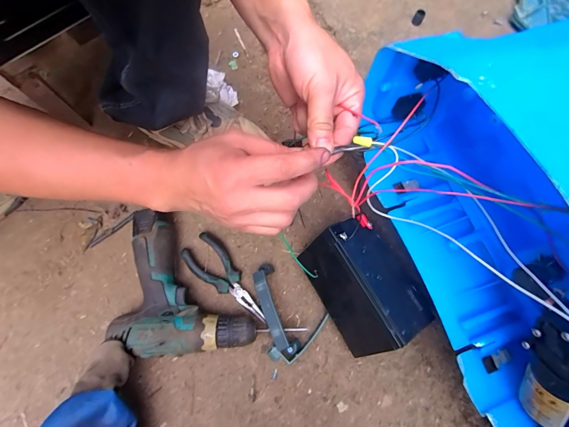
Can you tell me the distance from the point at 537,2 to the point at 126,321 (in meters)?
0.778

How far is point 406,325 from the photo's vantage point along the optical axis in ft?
1.083

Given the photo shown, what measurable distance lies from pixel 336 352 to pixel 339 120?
0.314m

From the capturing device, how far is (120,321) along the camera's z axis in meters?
0.395

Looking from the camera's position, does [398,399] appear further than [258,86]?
No

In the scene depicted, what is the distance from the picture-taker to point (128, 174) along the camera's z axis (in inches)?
10.42

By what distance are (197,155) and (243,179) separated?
0.047 m

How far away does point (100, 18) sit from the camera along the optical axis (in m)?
0.266

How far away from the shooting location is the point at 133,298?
0.447 m

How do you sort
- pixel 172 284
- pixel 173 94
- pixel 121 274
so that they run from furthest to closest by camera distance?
1. pixel 121 274
2. pixel 172 284
3. pixel 173 94

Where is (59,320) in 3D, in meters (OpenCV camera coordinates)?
(-0.323, 0.153, 0.437)

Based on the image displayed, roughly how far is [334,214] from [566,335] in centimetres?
31.0

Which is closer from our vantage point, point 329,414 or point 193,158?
point 193,158

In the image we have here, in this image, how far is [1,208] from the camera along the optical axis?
46.9 cm

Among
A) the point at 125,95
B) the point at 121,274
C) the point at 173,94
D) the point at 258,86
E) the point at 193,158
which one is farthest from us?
the point at 258,86

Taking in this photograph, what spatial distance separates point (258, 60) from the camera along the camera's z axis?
58.8 centimetres

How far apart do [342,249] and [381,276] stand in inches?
2.17

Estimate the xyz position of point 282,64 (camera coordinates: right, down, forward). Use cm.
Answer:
(-0.2, -13.8, 28.3)

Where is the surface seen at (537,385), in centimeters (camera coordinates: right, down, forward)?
(20.0, 13.6, 24.1)

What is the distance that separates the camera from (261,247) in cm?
46.6

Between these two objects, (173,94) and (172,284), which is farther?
(172,284)

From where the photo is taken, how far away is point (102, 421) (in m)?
0.340

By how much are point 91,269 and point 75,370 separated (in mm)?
136
